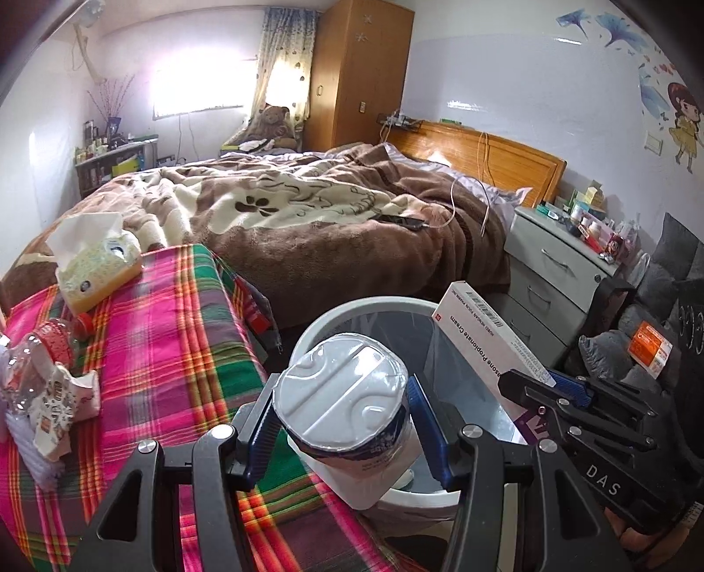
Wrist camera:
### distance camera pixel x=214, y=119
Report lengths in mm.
1802 mm

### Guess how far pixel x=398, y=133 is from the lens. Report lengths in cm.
161.7 cm

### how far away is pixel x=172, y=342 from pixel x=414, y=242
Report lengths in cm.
58.6 cm

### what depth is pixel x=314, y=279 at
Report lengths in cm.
54.9 cm

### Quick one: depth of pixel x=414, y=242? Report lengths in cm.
66.0 cm

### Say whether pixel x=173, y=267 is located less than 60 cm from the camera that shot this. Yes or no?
yes

